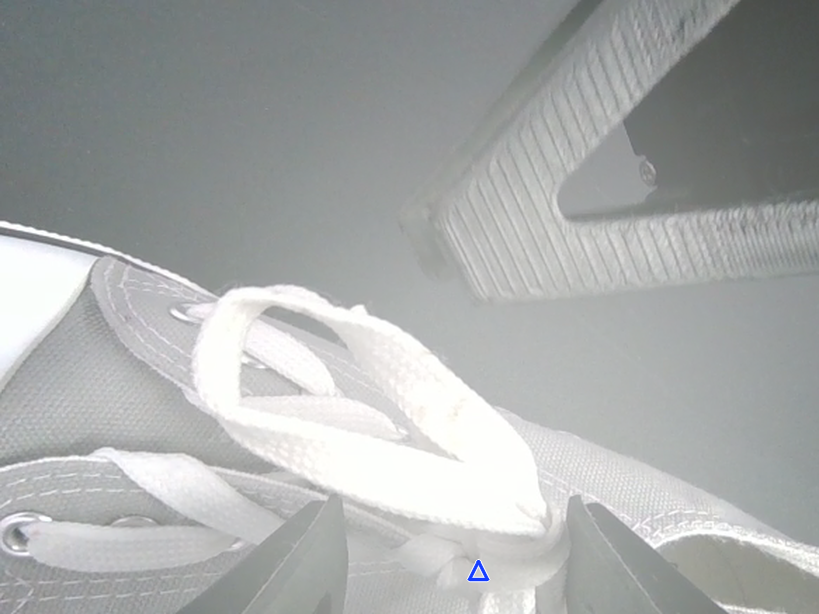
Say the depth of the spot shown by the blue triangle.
approximately 3.5 in
